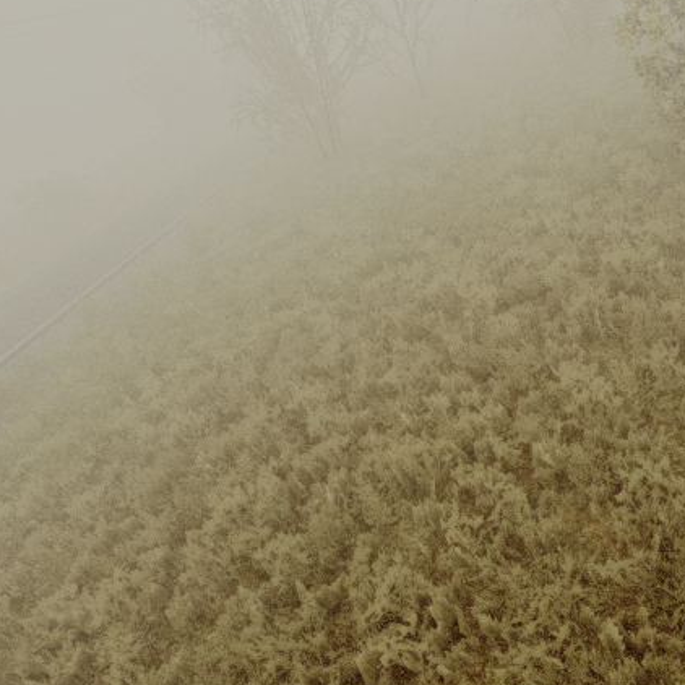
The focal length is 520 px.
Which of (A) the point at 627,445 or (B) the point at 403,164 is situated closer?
(A) the point at 627,445

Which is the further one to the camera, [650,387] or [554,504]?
[650,387]

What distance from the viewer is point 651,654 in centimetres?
348

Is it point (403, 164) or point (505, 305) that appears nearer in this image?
point (505, 305)

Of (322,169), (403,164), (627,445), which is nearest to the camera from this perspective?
(627,445)

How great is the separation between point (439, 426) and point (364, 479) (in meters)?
1.01

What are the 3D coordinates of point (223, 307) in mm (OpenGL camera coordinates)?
(-2442, 790, -11292)

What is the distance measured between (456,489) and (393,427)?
1249 mm

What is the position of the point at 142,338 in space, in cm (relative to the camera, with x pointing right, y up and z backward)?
(-426, 16, -1195)

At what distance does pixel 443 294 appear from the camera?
26.8ft

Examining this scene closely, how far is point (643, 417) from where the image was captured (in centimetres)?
499

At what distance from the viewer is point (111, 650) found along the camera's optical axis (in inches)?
220

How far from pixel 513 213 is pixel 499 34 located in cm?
2389

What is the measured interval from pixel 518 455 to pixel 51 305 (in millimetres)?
16122

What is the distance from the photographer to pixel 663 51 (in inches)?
301

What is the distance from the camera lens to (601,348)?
19.9 ft

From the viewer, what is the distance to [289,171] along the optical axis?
1917 centimetres

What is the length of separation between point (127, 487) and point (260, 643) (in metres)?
3.83

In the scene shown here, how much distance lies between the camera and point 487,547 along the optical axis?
15.3 feet

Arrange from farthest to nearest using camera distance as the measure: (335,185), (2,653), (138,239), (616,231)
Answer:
1. (138,239)
2. (335,185)
3. (616,231)
4. (2,653)

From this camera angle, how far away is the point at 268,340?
905 cm
